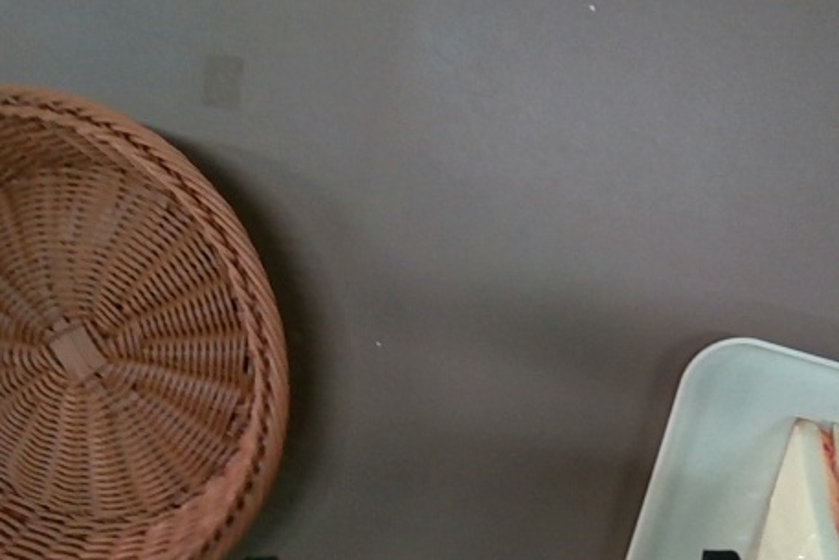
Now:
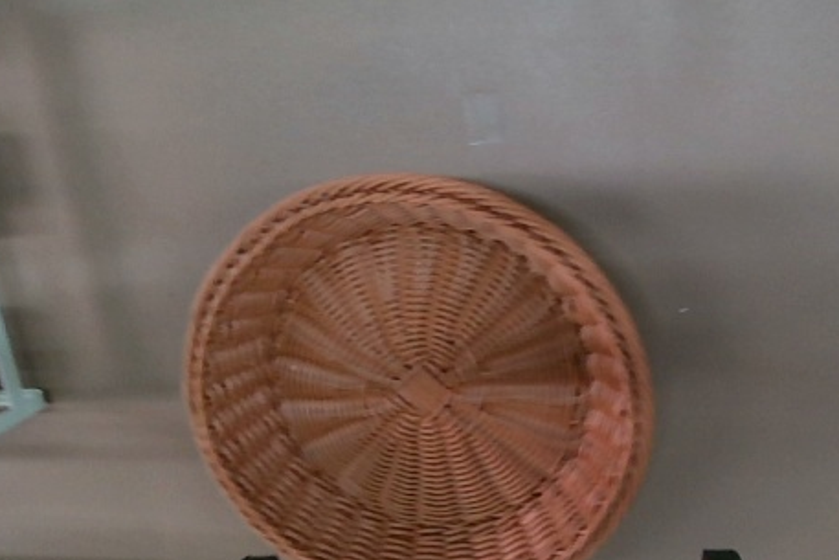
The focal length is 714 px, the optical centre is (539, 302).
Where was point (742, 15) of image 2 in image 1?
[501, 44]
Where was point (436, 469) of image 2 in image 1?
[72, 445]
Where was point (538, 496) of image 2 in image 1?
[175, 508]
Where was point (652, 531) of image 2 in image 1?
out of view
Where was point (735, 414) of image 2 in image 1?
[411, 477]
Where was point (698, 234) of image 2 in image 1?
[411, 264]
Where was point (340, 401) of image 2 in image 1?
out of view
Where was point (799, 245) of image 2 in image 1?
[513, 306]
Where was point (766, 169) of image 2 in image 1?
[494, 214]
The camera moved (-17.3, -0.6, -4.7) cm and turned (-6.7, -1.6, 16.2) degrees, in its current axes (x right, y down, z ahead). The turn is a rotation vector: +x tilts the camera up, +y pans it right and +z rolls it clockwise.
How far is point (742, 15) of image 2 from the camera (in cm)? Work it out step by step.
Same point in image 1: (501, 44)
Lens distortion: small
With the camera's turn undone = (501, 44) rotated by (6.7, 1.6, -16.2) degrees = (433, -34)
Parallax in x = 433 − 742 = -309 px
Pixels from centre = 433 − 539 = -106 px
Depth = (focal length × move right − pixels from centre × move ahead) ÷ parallax = (714 × (-17.3) − (-106) × (-4.7)) ÷ (-309) = (-12352.2 − 498.2) ÷ (-309) = -12850.4 ÷ (-309) = 41.6 cm
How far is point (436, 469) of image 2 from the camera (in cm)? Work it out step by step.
Same point in image 1: (72, 445)
Lens distortion: small
With the camera's turn undone = (72, 445) rotated by (6.7, 1.6, -16.2) degrees = (155, 475)
Parallax in x = 155 − 436 = -281 px
Pixels from centre = 155 − 539 = -384 px
Depth = (focal length × move right − pixels from centre × move ahead) ÷ parallax = (714 × (-17.3) − (-384) × (-4.7)) ÷ (-281) = (-12352.2 − 1804.8) ÷ (-281) = -14157 ÷ (-281) = 50.4 cm
